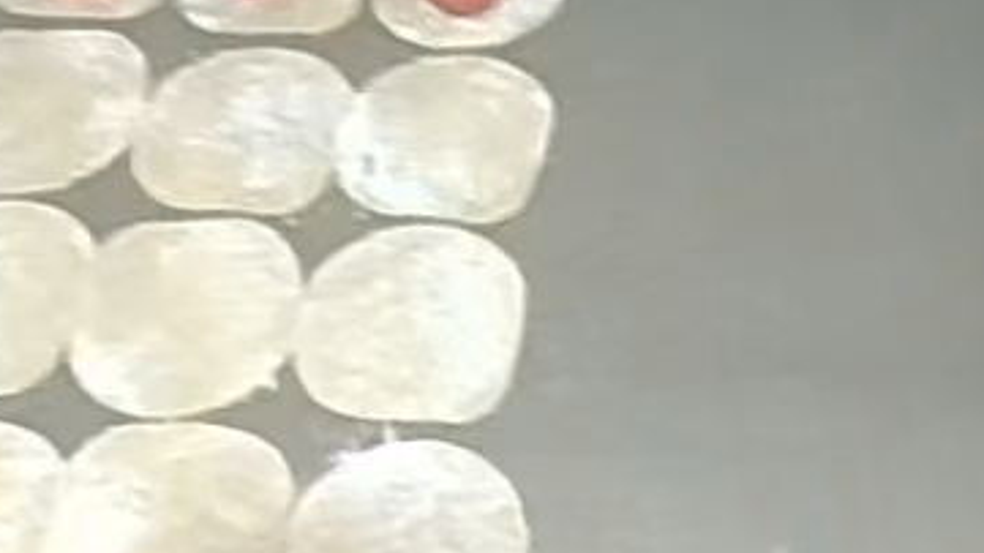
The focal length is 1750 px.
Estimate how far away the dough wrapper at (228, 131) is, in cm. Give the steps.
Endpoints: (131, 140), (335, 140)
True span ≈ 8.0 cm
Span in pixels = 335 - 131 = 204 px
Distance from the camera = focal length · true span / span in pixels = 1750 · 8.0 / 204 = 68.6 cm
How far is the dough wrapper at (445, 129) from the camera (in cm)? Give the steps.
Endpoints: (337, 139), (551, 139)
True span ≈ 8.4 cm
Span in pixels = 551 - 337 = 214 px
Distance from the camera = focal length · true span / span in pixels = 1750 · 8.4 / 214 = 68.7 cm
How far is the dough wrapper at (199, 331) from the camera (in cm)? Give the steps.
Endpoints: (77, 323), (293, 323)
True span ≈ 7.8 cm
Span in pixels = 293 - 77 = 216 px
Distance from the camera = focal length · true span / span in pixels = 1750 · 7.8 / 216 = 63.2 cm
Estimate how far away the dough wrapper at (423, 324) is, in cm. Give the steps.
Endpoints: (294, 327), (525, 327)
True span ≈ 8.3 cm
Span in pixels = 525 - 294 = 231 px
Distance from the camera = focal length · true span / span in pixels = 1750 · 8.3 / 231 = 62.9 cm
